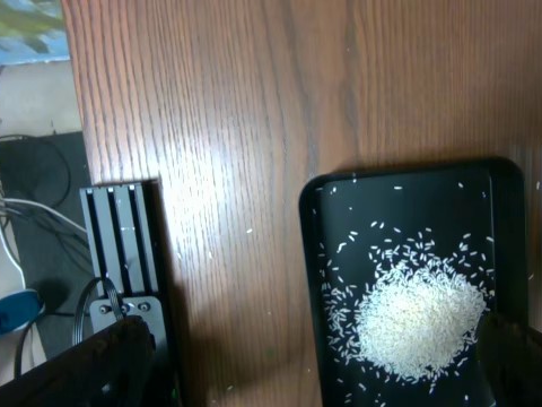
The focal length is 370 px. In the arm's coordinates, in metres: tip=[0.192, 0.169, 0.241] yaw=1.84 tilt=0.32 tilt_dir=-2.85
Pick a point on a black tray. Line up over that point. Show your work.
Black tray: at (320, 204)
Spot straight below the gripper: (312, 204)
Offset right in the picture ≈ 0.008 m
Offset up in the picture ≈ 0.000 m
Picture right, in the arm's axes = (cos(yaw), sin(yaw)) = (cos(1.84), sin(1.84)) = (-0.266, 0.964)
Picture up, in the arm's axes = (-sin(yaw), cos(yaw)) = (-0.964, -0.266)
Move = offset right × picture right + offset up × picture up = 0.008 × (-0.266, 0.964) + 0.000 × (-0.964, -0.266) = (-0.002, 0.008) m
New position = tip + move = (0.192, 0.169) + (-0.002, 0.008) = (0.190, 0.177) m
Distance to move = √((-0.002)² + 0.008²) = 0.008 m
Lined up already (within 0.02 m)? 0.008 < 0.02, so yes
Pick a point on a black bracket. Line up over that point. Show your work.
Black bracket: at (122, 260)
Spot straight below the gripper: (312, 204)
Offset right in the picture ≈ -0.177 m
Offset up in the picture ≈ -0.054 m
Picture right, in the arm's axes = (cos(yaw), sin(yaw)) = (cos(1.84), sin(1.84)) = (-0.266, 0.964)
Picture up, in the arm's axes = (-sin(yaw), cos(yaw)) = (-0.964, -0.266)
Move = offset right × picture right + offset up × picture up = -0.177 × (-0.266, 0.964) + (-0.054) × (-0.964, -0.266) = (0.099, -0.156) m
New position = tip + move = (0.192, 0.169) + (0.099, -0.156) = (0.291, 0.013) m
Distance to move = √(0.099² + (-0.156)²) = 0.185 m
Lined up already (within 0.02 m)? 0.185 ≥ 0.02, so no
